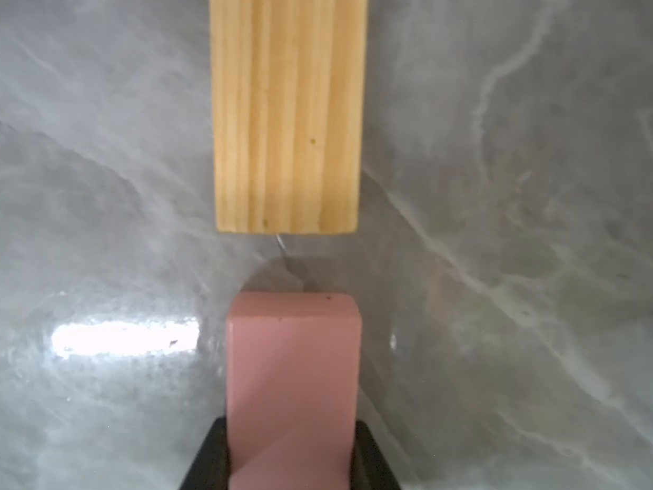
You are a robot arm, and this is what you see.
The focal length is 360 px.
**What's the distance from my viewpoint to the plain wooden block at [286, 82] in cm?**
6.7

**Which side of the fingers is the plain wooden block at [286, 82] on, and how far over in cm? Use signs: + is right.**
-0.2

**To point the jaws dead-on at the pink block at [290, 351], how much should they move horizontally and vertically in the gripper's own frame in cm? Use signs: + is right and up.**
-0.1, 3.3

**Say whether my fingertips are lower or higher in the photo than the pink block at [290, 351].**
lower

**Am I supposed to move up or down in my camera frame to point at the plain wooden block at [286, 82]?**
up

